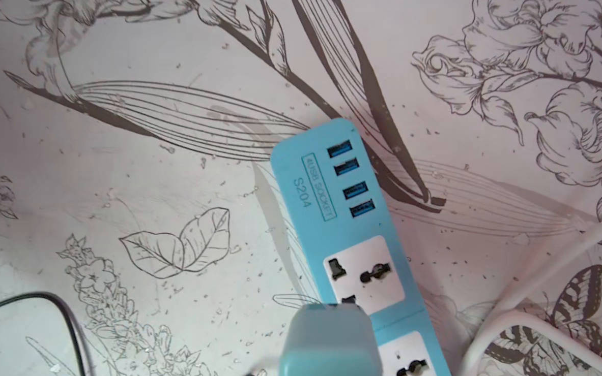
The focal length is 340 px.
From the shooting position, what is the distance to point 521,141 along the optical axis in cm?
20.4

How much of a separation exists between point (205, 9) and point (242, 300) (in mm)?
166

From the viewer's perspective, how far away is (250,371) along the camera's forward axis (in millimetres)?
197

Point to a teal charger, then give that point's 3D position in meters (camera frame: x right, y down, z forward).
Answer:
(326,349), at (0.007, 0.038, 0.083)

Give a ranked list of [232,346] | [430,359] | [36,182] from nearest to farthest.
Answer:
[430,359] → [232,346] → [36,182]

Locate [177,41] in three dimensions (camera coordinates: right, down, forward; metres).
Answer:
(-0.073, -0.081, 0.226)

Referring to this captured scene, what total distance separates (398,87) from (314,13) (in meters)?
0.067

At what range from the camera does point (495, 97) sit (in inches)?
8.21

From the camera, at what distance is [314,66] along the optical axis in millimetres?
219

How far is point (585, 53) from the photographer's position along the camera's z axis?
208 millimetres

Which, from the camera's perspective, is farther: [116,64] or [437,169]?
[116,64]

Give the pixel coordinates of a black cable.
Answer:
[72, 329]

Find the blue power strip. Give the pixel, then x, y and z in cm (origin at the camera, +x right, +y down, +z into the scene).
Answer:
(309, 222), at (0.5, 1.7, 17.5)

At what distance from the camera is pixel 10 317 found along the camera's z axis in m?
0.211

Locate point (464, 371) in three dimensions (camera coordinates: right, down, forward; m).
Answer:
(0.094, 0.098, 0.178)

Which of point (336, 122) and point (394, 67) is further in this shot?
point (394, 67)

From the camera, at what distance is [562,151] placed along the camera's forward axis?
7.93 inches

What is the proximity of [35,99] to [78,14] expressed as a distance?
2.15 inches

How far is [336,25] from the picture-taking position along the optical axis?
0.725 feet

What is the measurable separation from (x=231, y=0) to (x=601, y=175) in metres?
0.249
